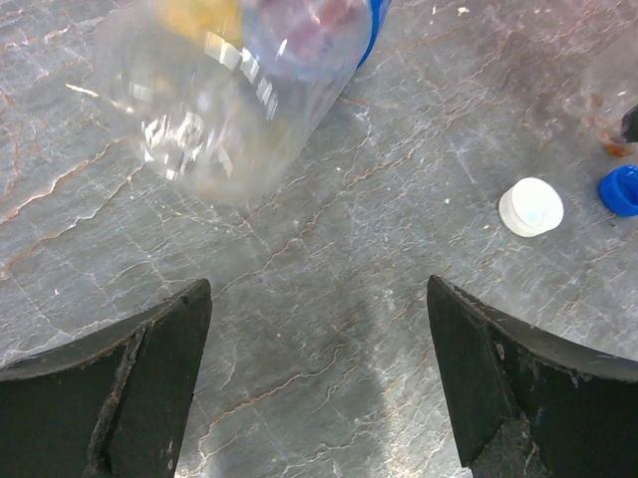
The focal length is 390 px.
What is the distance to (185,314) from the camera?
0.403ft

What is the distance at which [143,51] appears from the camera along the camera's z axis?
21.0cm

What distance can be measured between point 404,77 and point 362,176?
7.9 centimetres

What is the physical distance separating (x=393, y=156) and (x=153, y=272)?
13.8 centimetres

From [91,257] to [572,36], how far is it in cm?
35.0

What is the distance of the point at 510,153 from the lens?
0.238 metres

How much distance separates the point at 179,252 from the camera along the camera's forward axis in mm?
178

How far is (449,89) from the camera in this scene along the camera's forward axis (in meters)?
0.246

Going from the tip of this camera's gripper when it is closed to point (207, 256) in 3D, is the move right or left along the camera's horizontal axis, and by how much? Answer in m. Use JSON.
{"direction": "left", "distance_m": 0.052}

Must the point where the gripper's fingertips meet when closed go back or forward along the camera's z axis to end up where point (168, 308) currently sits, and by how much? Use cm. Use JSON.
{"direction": "back", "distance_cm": 3.5}

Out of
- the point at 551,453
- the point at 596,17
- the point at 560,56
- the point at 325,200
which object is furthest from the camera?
the point at 596,17

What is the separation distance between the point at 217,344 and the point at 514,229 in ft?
0.544

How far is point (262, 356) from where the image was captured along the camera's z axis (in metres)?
0.170

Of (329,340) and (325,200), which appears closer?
(329,340)

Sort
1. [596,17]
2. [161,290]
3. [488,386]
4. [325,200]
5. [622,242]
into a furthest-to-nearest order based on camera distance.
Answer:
[596,17] > [622,242] > [325,200] > [161,290] > [488,386]

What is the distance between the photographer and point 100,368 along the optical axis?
0.249 ft

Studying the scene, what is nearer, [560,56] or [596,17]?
[560,56]

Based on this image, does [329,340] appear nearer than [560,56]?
Yes

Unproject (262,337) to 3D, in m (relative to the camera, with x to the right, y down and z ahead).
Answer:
(-0.028, 0.043, 0.173)

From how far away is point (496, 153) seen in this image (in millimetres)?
235

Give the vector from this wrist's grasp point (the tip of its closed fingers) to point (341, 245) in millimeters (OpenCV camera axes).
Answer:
(10, -17, 46)

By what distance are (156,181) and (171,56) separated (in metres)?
0.075

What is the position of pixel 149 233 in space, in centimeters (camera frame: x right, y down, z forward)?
(-8.1, -0.3, 17.8)

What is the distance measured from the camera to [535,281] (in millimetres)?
210

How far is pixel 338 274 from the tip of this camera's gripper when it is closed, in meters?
0.041

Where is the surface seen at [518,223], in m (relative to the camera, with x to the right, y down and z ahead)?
(0.105, -0.009, 0.210)

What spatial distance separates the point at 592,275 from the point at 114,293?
0.247m
